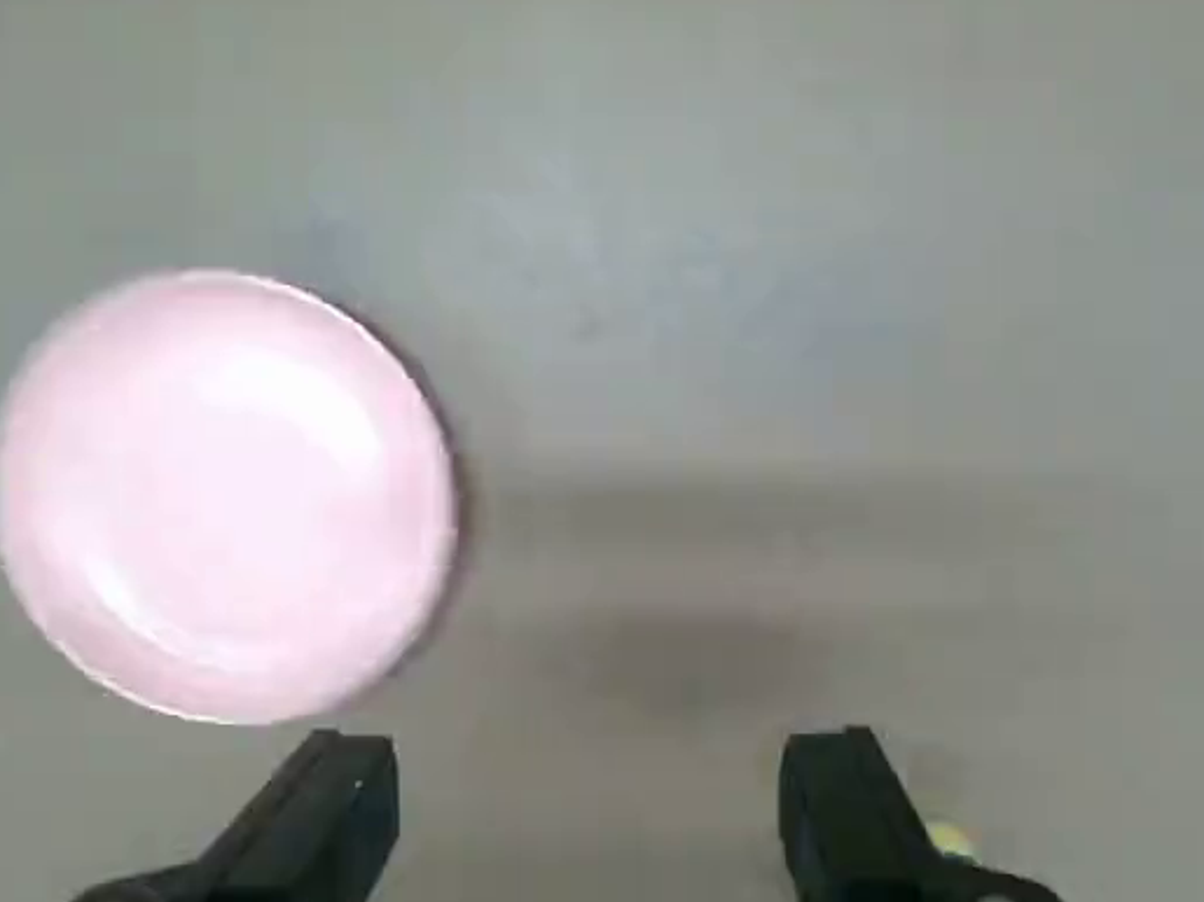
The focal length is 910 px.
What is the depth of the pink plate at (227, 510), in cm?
41.5
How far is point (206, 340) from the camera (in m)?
0.400
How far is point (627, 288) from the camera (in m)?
0.401
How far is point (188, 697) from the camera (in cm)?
40.9
